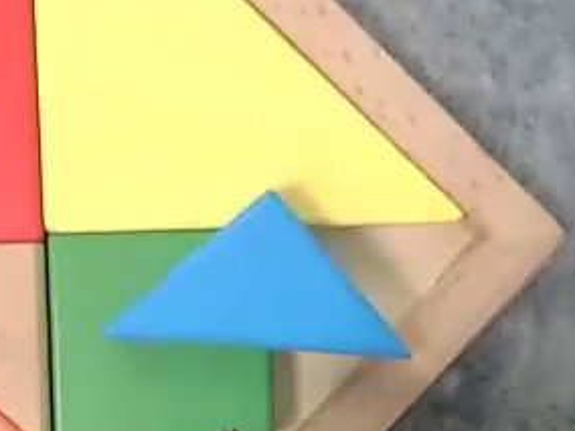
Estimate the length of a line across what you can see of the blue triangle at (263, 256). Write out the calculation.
Actual span: about 2.4 cm
Endpoints: (257, 346), (268, 193)
Apparent span = sqrt((268 - 257)^2 + (346 - 193)^2) = 153 px
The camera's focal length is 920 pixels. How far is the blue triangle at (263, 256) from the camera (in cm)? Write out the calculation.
Depth = focal length * actual span / apparent span = 920 * 2.4 / 153 = 14.4 cm
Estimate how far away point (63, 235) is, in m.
0.15
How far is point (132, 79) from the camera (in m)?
0.15
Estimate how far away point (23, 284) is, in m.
0.15
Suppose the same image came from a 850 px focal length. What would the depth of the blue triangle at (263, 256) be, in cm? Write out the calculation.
Depth = focal length * actual span / apparent span = 850 * 2.4 / 153 = 13.3 cm
